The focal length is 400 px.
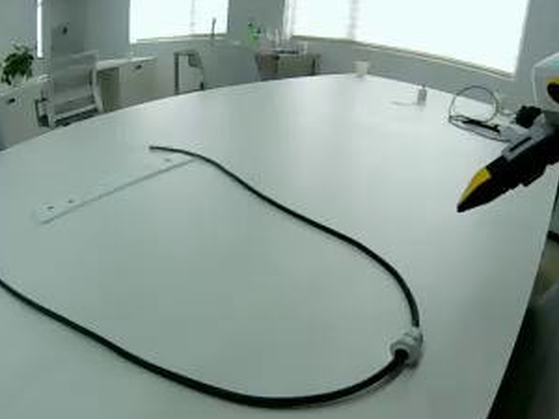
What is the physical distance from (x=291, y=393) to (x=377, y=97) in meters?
1.351

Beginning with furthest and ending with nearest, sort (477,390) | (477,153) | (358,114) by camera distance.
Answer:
1. (358,114)
2. (477,153)
3. (477,390)

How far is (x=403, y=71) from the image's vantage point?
8.199 feet

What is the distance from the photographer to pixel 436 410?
0.244 meters

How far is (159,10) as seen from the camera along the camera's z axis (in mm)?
4147

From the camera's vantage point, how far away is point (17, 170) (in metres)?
0.746

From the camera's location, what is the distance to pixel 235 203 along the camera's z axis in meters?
0.549

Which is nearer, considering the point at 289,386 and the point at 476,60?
the point at 289,386

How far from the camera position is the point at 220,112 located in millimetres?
1083

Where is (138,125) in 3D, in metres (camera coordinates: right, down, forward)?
(-0.369, -0.230, 0.978)

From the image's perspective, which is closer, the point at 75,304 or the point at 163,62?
the point at 75,304

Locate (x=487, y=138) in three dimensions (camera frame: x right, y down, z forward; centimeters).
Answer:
(59.7, -23.6, 104.4)

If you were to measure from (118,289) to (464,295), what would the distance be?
0.359m

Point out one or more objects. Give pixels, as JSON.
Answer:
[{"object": "small white cable gland", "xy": [407, 343]}]

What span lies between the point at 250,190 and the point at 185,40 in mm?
3951

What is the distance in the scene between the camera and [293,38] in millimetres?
3058

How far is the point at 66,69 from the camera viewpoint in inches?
122.03

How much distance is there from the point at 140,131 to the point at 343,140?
492 millimetres
